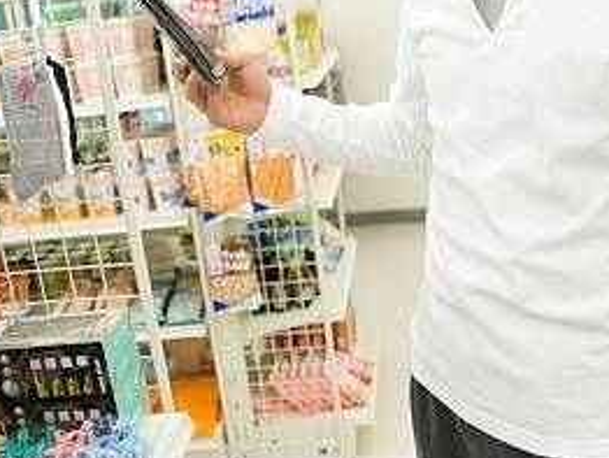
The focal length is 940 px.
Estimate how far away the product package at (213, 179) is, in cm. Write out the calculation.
Edge pixels: (215, 130), (215, 217)
Real span ≈ 26.2 cm
Span in pixels = 217 − 130 = 87 px
Distance = focal length × real span ÷ span in pixels = 940 × 26.2 ÷ 87 = 283.1 cm
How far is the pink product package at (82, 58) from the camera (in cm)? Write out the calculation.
Edge pixels: (78, 23), (88, 103)
Real span ≈ 26.2 cm
Span in pixels = √((88 − 78)² + (103 − 23)²) = 81 px
Distance = focal length × real span ÷ span in pixels = 940 × 26.2 ÷ 81 = 304.0 cm
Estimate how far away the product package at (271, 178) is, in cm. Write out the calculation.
Edge pixels: (260, 140), (261, 209)
Real span ≈ 20.4 cm
Span in pixels = √((261 − 260)² + (209 − 140)²) = 69 px
Distance = focal length × real span ÷ span in pixels = 940 × 20.4 ÷ 69 = 277.9 cm
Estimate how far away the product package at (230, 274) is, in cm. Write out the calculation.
Edge pixels: (233, 237), (233, 309)
Real span ≈ 22.5 cm
Span in pixels = 309 − 237 = 72 px
Distance = focal length × real span ÷ span in pixels = 940 × 22.5 ÷ 72 = 293.8 cm
